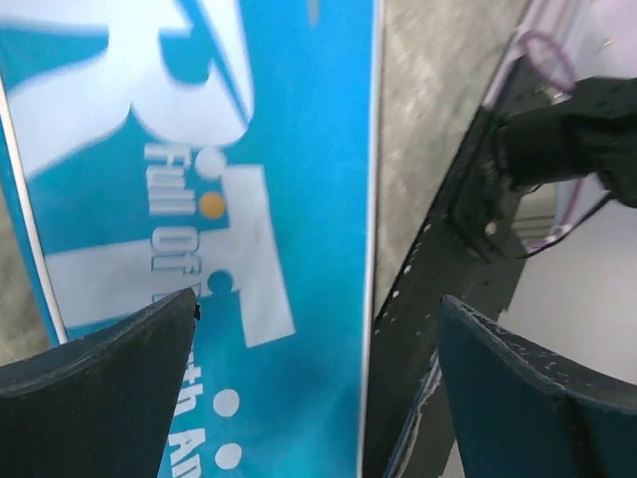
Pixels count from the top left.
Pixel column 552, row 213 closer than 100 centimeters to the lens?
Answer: yep
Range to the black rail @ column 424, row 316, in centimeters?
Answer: 32.3 centimeters.
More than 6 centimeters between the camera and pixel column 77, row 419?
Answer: yep
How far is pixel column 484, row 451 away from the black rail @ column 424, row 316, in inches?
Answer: ~8.9 inches
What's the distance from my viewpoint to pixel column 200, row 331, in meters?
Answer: That's 0.210 meters.
